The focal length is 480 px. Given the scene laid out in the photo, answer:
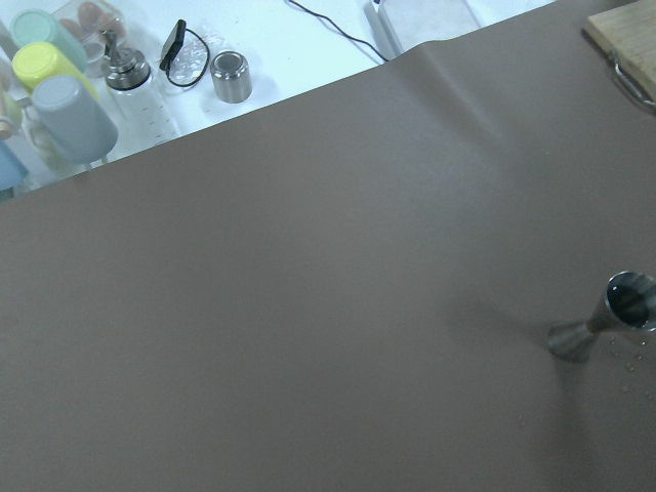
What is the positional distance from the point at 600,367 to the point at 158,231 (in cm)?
46.5

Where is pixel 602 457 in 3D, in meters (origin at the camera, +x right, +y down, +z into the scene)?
(0.240, 0.183, 0.416)

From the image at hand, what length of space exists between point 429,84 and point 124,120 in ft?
1.275

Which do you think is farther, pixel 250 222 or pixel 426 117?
pixel 426 117

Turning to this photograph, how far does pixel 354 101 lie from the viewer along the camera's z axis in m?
0.597

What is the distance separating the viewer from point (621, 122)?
1.914ft

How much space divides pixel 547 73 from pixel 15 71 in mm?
649

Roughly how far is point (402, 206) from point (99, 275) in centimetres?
32.9

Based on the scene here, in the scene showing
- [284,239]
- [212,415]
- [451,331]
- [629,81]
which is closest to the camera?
[212,415]

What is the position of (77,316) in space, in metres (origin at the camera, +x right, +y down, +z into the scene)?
(-0.250, 0.067, 0.474)

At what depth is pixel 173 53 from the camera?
2.410 feet

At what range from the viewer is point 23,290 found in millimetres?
485

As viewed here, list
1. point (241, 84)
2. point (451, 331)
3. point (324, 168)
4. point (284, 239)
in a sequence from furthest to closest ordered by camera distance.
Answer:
point (241, 84)
point (324, 168)
point (284, 239)
point (451, 331)

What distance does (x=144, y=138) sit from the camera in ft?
1.981

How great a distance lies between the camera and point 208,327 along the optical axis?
0.468 meters

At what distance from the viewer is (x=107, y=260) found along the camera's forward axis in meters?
0.500

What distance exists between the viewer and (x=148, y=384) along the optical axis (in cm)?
44.4

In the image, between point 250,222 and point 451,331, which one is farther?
point 250,222

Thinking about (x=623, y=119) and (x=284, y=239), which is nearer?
(x=284, y=239)

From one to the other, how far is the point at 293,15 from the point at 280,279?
54.8 centimetres

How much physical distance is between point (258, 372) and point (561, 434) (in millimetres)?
279

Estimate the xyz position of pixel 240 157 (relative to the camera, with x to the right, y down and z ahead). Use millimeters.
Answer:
(-103, -107, 559)

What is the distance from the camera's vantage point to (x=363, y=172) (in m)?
0.550
